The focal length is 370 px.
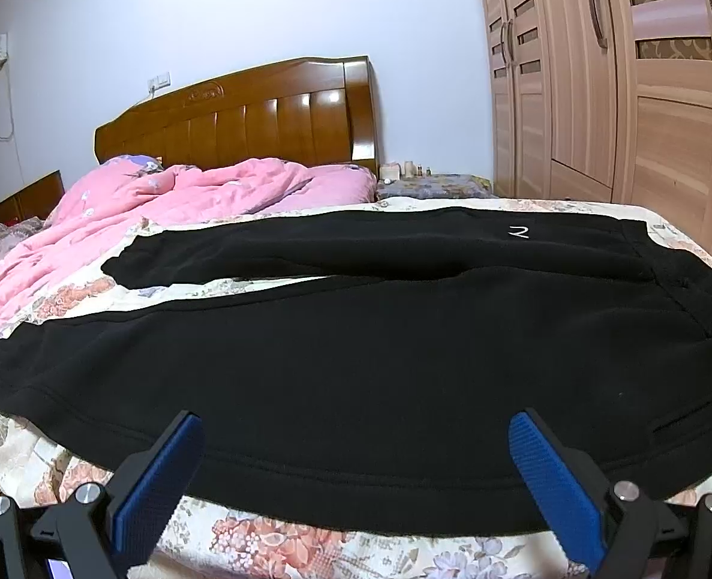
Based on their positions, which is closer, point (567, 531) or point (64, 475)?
point (567, 531)

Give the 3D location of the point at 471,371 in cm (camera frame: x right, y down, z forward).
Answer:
(7.8, 5.5, 23.8)

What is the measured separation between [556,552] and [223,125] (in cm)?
202.6

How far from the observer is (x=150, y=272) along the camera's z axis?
508 mm

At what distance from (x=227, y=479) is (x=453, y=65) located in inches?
75.95

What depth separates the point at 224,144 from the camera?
5.677ft

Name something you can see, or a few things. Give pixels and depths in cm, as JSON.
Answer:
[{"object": "pink quilt", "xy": [168, 198], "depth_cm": 122.0}, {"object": "wooden headboard", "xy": [240, 120], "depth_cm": 169.2}]

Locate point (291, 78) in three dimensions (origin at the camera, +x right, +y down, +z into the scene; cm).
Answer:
(-32.1, -105.9, 161.1)

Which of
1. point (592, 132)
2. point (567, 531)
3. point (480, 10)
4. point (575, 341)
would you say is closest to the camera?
point (567, 531)

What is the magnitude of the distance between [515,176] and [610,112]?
2.693 ft

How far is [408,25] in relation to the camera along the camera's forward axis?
4.865 ft

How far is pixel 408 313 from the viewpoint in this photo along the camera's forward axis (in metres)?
0.30

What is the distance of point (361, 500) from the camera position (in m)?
0.17

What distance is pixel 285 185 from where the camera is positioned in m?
1.30

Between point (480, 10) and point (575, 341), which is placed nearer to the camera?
point (575, 341)

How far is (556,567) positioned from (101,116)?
279.4 cm

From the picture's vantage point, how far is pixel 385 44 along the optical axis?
1.55m

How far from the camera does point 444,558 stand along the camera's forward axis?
0.453 ft
